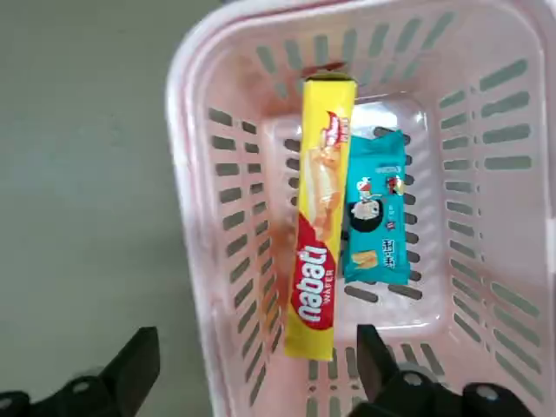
The yellow-orange pack at (320, 252) vs the teal packet at (376, 217): is the first one nearer the camera?
Options: Yes | No
Yes
The point at (373, 112) vs the point at (86, 301): is the first one nearer the camera?
Options: No | Yes
Yes
The point at (262, 70) vs the point at (86, 387): is the first one nearer the camera?
Options: Yes | No
No
The point at (197, 253) vs the point at (64, 152): is the first one nearer the camera?
Options: Yes | No
Yes
Please tell me the depth of the point at (24, 178) as seen from the camera.
Options: 0.355 m | 0.198 m
0.355 m
